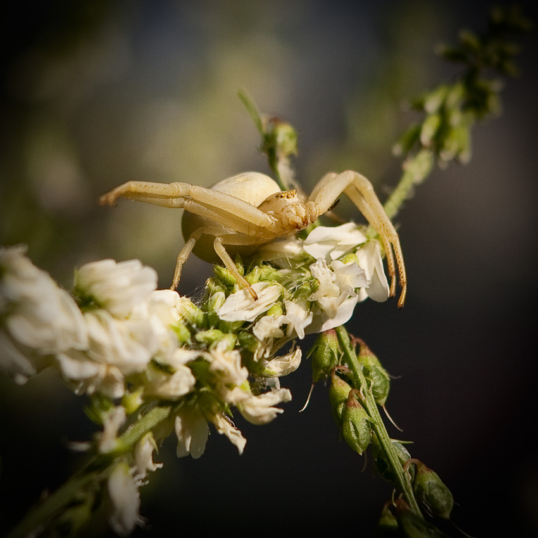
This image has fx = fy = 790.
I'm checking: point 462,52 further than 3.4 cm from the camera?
yes
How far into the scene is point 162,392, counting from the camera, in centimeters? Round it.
It's 4 cm away.
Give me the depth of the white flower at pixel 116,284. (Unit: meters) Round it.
Close to 0.04 m.
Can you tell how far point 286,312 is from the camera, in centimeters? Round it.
Roughly 4 cm.
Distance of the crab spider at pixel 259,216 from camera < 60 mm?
yes
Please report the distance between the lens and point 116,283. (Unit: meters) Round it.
Depth: 0.04 m.
